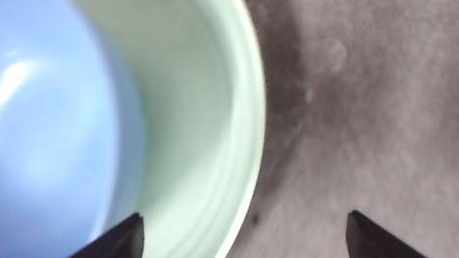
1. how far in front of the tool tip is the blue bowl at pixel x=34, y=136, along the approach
Still 0.095m.
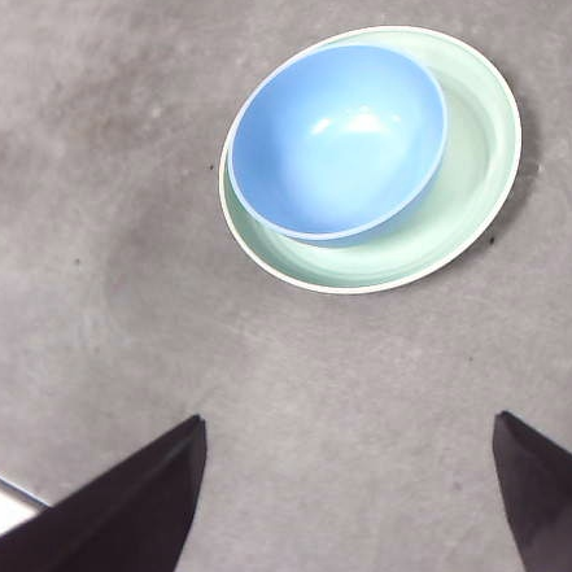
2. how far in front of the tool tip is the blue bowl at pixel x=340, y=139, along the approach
Still 0.324m.
